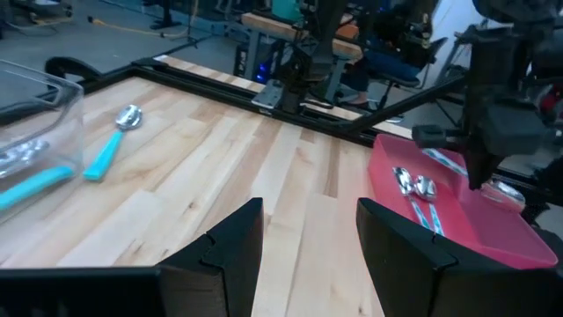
To be in line with the teal-striped handle seen at (94, 173), the fingertips should slide twenty-five centimetres left.
The forward distance from the fingertips along the tool axis to the teal-striped handle seen at (94, 173) is twenty-three centimetres.
